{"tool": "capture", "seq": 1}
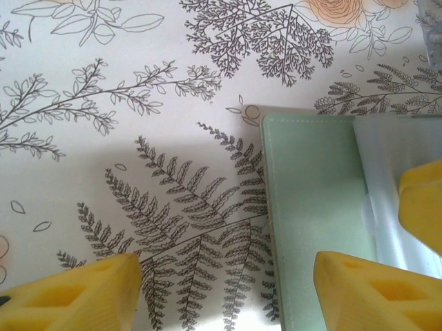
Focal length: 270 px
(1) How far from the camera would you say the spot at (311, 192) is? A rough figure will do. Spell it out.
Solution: thirteen centimetres
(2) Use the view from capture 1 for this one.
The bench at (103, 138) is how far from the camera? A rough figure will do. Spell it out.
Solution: twelve centimetres
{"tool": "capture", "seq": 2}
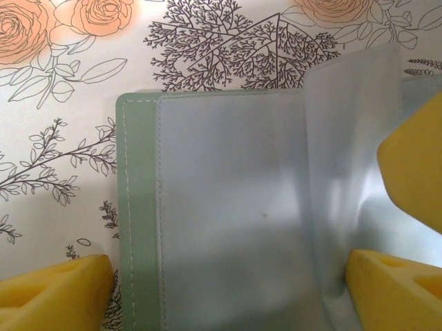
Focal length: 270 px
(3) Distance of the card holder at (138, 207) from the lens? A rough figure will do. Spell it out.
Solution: nine centimetres
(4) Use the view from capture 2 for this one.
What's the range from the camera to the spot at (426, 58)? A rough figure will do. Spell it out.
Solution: twelve centimetres
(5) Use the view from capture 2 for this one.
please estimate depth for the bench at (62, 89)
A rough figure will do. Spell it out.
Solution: eleven centimetres
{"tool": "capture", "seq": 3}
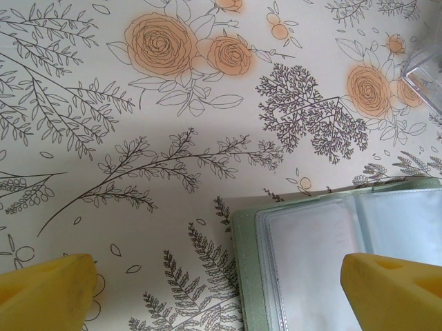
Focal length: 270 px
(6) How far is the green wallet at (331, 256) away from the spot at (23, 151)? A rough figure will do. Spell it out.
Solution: seventeen centimetres
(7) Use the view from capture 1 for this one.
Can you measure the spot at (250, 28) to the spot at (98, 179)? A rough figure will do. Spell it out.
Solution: eleven centimetres
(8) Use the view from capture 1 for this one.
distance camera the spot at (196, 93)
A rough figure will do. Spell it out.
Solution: thirteen centimetres
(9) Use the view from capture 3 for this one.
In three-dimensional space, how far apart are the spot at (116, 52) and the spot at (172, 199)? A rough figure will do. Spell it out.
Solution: eight centimetres
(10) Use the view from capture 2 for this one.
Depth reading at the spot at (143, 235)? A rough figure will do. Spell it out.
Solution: nine centimetres
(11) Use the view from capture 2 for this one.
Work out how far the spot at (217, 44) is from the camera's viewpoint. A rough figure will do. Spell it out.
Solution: twelve centimetres
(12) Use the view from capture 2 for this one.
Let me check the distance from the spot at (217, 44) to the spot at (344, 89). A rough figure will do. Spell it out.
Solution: six centimetres
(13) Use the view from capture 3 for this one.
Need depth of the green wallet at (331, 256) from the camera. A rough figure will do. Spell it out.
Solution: fifteen centimetres
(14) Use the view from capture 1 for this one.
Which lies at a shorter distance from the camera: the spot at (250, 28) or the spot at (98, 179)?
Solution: the spot at (98, 179)
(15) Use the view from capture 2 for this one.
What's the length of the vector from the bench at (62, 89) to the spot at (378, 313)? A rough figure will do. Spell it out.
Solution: fourteen centimetres
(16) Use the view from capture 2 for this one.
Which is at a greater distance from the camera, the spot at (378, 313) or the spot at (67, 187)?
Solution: the spot at (67, 187)
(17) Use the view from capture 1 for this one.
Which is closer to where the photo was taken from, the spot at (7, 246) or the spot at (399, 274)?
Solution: the spot at (399, 274)
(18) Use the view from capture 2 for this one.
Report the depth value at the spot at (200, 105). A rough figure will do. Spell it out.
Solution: ten centimetres
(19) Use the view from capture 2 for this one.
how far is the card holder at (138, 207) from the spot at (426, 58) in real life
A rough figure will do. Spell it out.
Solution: fourteen centimetres
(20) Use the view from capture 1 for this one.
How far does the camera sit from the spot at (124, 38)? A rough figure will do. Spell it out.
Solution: thirteen centimetres
